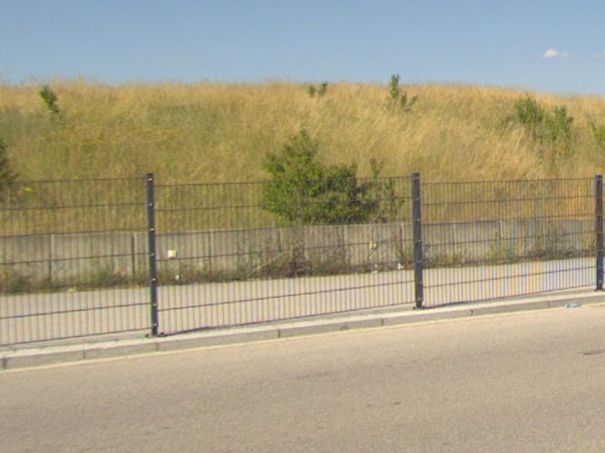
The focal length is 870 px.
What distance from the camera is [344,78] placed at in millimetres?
36236

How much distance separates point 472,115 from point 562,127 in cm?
291

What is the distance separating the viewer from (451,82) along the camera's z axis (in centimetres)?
3711

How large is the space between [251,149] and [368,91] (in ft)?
36.3

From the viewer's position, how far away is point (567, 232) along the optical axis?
51.5ft

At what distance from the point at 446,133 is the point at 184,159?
24.0ft

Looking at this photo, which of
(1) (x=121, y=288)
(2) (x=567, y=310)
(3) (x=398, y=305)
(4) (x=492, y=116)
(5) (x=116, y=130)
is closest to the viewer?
(2) (x=567, y=310)

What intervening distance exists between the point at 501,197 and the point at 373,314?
12484mm

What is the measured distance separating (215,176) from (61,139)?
3507 millimetres

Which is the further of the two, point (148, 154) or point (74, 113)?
point (74, 113)

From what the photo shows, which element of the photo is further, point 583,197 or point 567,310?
point 583,197

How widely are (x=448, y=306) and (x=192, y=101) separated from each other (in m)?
17.7

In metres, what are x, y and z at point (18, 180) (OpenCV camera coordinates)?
(-4.89, -0.84, 17.17)

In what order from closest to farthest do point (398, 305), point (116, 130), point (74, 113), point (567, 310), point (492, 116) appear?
point (567, 310) < point (398, 305) < point (116, 130) < point (74, 113) < point (492, 116)

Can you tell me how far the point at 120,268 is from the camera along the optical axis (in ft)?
41.4

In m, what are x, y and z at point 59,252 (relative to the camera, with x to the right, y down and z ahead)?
(-3.08, 0.30, 12.57)

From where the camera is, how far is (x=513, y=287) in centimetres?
1080

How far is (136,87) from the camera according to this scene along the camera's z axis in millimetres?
25553

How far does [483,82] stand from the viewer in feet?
119

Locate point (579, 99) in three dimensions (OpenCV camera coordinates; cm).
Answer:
(1114, -495, 3398)

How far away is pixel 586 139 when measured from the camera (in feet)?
92.7

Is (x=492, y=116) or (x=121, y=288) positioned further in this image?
(x=492, y=116)

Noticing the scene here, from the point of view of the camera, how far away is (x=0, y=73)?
26.2 meters
